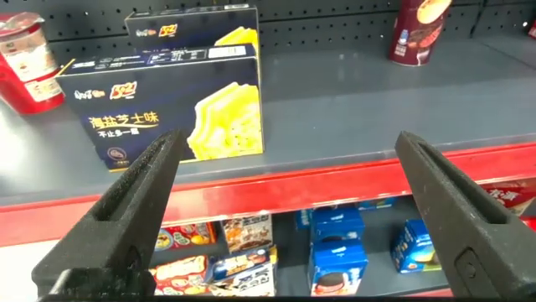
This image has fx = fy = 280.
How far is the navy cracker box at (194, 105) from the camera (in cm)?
23.9
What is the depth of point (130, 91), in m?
0.225
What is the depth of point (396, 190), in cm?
29.3
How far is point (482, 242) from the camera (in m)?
0.072
